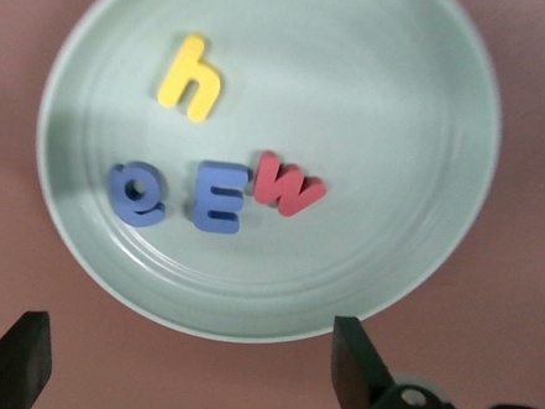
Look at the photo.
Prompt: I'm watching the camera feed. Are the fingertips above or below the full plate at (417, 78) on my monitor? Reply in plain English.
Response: The fingertips appear below the full plate at (417, 78) in the image.

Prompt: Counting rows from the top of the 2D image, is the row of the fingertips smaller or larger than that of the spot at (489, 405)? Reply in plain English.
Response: The row number is smaller for the fingertips.

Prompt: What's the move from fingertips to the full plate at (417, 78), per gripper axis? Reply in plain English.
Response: You'd move 0.097 m right, 0.093 m up and 0.056 m forward.

